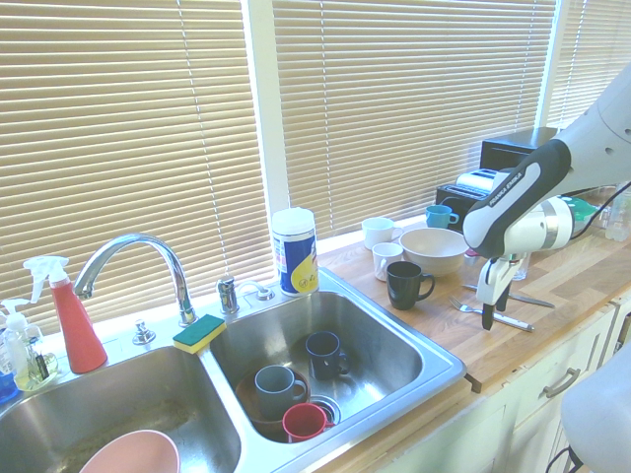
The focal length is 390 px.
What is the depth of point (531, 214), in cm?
64.5
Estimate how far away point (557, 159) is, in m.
0.50
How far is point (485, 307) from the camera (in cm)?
82.0
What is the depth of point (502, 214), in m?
0.60
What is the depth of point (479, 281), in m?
0.76
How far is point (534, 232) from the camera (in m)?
0.64
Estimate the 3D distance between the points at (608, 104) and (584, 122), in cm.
4.3
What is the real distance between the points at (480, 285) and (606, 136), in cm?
37.3
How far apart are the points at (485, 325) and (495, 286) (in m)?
0.14
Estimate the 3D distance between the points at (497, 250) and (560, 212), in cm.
12.0
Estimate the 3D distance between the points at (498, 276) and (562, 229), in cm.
14.8
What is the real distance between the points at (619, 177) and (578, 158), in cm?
5.6
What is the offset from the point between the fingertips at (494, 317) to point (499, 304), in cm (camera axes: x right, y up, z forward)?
2.2, 2.5, 2.3
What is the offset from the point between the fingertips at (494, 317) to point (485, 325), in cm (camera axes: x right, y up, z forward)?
-3.5, -1.0, -3.5
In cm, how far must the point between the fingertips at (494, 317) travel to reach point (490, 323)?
5.5
